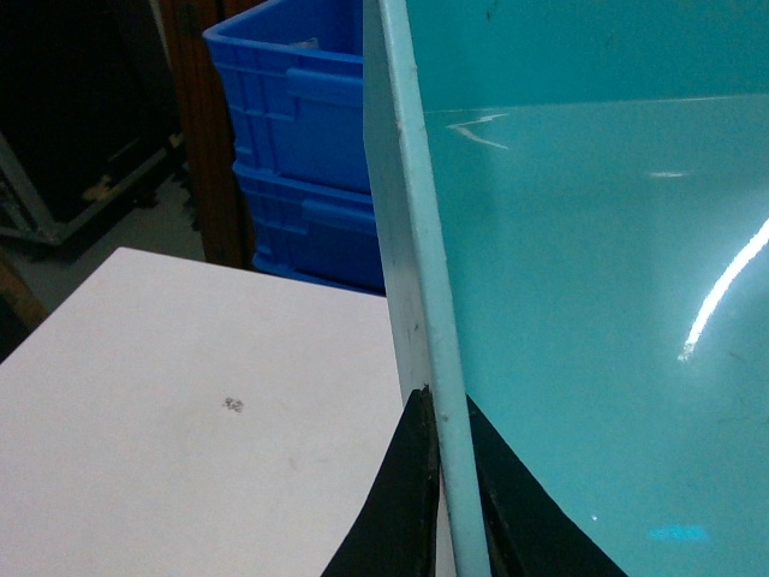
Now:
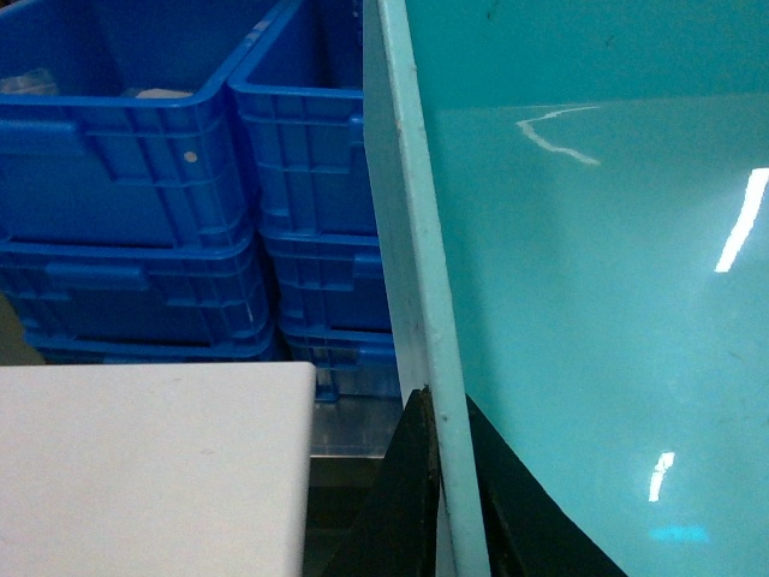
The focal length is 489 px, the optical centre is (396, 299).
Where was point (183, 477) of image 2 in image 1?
hidden
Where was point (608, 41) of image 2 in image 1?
moved
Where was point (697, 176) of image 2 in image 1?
out of view
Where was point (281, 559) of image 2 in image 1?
hidden
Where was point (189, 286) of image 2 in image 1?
hidden
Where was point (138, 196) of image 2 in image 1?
hidden
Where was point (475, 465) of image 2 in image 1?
on the gripper
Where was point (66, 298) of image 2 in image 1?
[305, 232]
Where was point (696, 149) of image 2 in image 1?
out of view
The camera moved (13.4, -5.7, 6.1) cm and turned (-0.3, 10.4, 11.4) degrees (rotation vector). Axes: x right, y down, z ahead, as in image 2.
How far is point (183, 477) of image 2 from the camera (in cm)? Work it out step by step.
In image 1: hidden, so can't triangulate
Depth: about 39.7 cm
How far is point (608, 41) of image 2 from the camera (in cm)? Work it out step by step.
In image 1: it moved, so can't triangulate
Depth: about 17.6 cm
